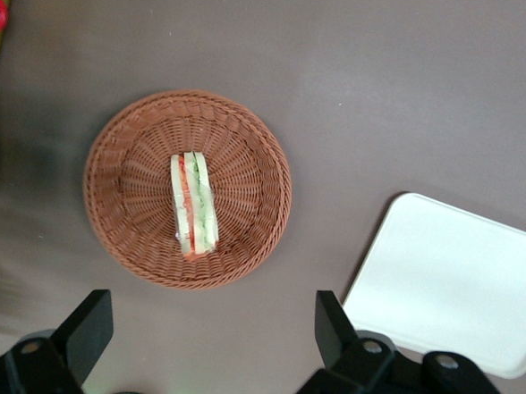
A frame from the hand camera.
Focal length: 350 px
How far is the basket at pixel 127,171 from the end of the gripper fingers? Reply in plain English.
Straight-line range from the fingertips to the basket at pixel 127,171: 40.1 centimetres.

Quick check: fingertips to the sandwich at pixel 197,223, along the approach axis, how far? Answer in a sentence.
The approach depth from the fingertips to the sandwich at pixel 197,223 is about 28.1 centimetres.

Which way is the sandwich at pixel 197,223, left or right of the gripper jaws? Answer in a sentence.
The sandwich at pixel 197,223 is positioned to the gripper's left.

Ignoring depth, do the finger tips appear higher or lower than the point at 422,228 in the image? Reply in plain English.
In the image, the finger tips appear lower than the point at 422,228.

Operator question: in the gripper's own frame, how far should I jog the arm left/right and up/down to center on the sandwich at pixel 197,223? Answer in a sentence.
Aligning the claw with the sandwich at pixel 197,223 in the gripper frame takes 4.4 centimetres left and 4.6 centimetres down.

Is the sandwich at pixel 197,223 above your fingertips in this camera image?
Yes.

